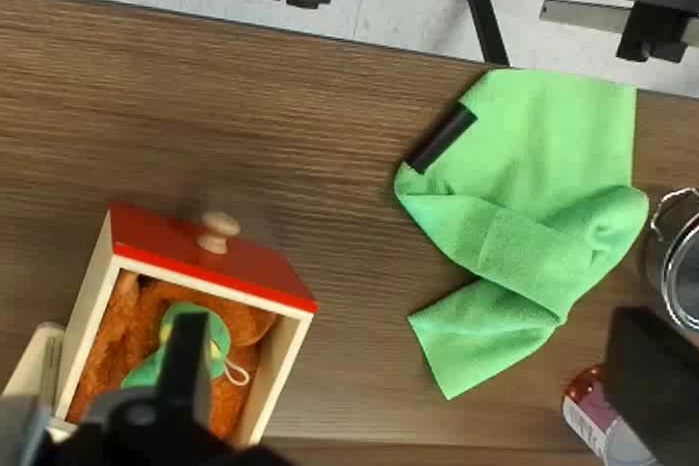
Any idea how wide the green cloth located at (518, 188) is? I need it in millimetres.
That'd be about 144 millimetres.

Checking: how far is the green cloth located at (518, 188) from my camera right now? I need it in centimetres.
I'd estimate 48.8 centimetres.

